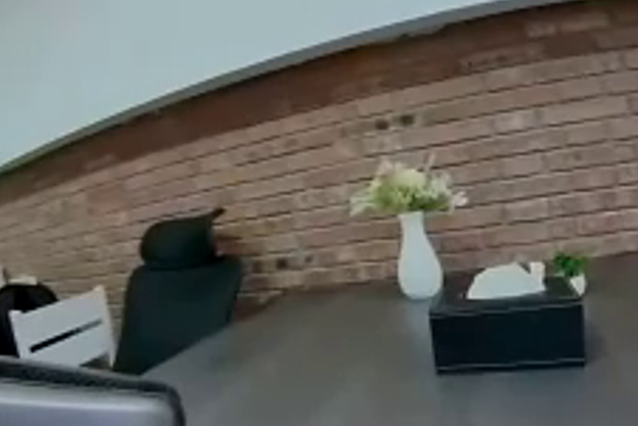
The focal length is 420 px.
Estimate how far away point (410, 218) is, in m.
0.976
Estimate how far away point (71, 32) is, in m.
1.292
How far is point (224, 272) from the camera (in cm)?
108.5
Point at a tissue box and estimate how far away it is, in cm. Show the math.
Pixel: (523, 334)
Endpoints: (430, 324), (582, 317)
Apparent size = √((582 - 430)² + (324 - 317)²) = 152 px
Physical size ≈ 20.2 cm
Depth = focal length · physical size / apparent size = 420 · 20.2 / 152 = 55.8 cm
